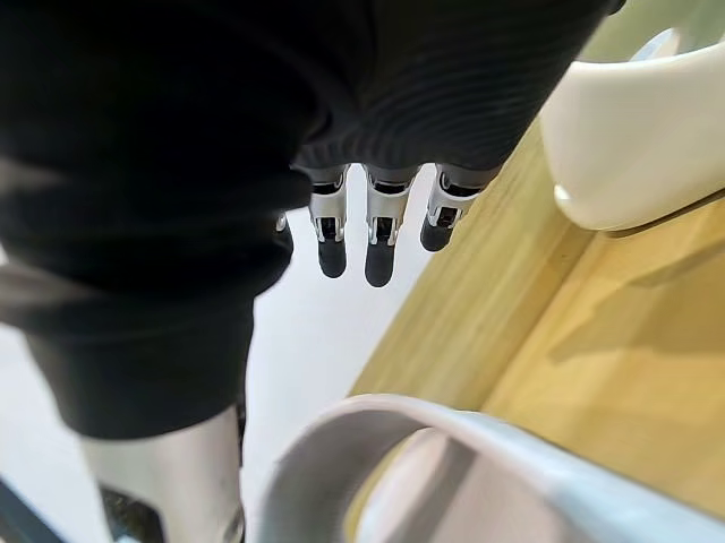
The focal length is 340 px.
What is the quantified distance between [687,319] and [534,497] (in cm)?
6.5

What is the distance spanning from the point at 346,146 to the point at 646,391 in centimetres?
9.7

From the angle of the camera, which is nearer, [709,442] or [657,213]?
[709,442]

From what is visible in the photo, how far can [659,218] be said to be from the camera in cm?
13.9

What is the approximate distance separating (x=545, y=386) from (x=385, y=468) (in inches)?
5.15

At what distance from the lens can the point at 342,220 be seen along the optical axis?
0.429ft

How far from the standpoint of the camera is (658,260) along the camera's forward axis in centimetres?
11.9

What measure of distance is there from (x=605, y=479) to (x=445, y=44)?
0.10 meters

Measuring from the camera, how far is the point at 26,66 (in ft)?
0.10

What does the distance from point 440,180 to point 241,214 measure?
8.5 centimetres

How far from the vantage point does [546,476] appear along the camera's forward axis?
0.325 feet

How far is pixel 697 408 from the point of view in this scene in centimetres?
7.0

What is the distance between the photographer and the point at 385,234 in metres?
0.14

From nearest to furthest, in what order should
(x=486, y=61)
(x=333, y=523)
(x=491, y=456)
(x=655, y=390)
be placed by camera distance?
(x=486, y=61) < (x=655, y=390) < (x=491, y=456) < (x=333, y=523)

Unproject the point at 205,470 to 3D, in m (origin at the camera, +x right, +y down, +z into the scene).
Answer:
(-0.026, 0.033, 0.060)

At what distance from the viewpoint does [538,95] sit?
0.06 metres

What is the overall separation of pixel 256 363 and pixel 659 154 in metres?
0.30

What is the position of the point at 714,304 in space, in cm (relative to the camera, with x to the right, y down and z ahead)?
(8.9, 0.5, 8.2)

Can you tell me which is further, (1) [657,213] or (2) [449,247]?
(2) [449,247]

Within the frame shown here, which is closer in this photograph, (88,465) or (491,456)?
(88,465)

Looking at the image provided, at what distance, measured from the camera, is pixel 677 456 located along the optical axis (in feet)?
0.23

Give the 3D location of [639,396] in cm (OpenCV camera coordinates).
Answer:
(7.5, 3.0, 8.8)

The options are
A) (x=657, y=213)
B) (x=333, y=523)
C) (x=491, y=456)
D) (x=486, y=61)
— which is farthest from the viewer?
(x=333, y=523)
